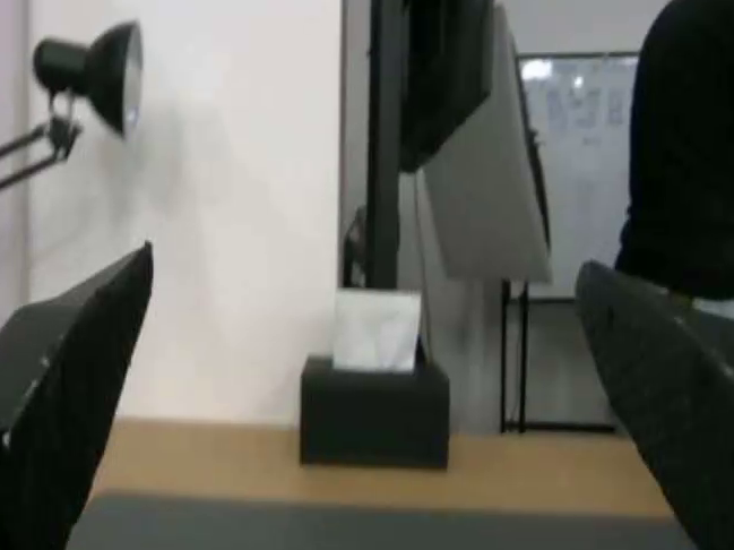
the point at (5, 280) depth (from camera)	35.6 inches
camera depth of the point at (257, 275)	36.3 inches
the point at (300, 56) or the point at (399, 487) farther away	the point at (300, 56)
